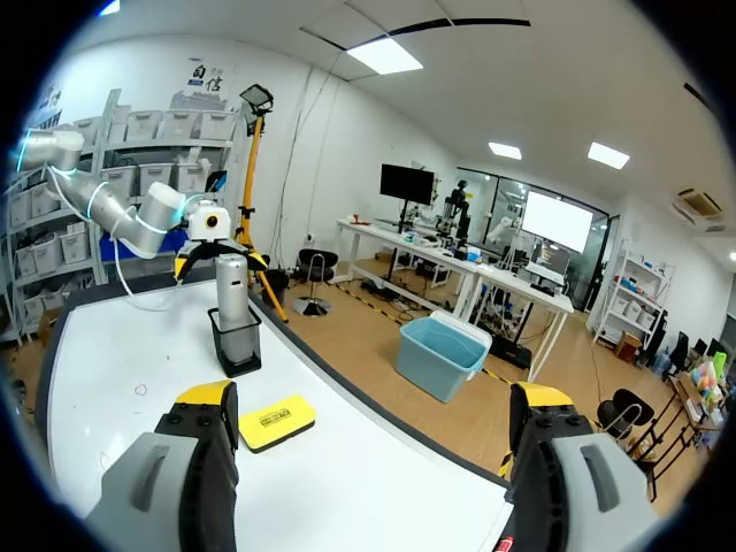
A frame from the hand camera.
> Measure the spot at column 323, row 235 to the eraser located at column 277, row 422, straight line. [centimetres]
301.9 cm
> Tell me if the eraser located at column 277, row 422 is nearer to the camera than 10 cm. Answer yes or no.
no
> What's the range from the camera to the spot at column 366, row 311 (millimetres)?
2369 mm
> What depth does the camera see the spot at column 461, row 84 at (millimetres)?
2015 mm
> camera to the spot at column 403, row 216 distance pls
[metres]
2.964 m
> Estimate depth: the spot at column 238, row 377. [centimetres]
34.2 cm
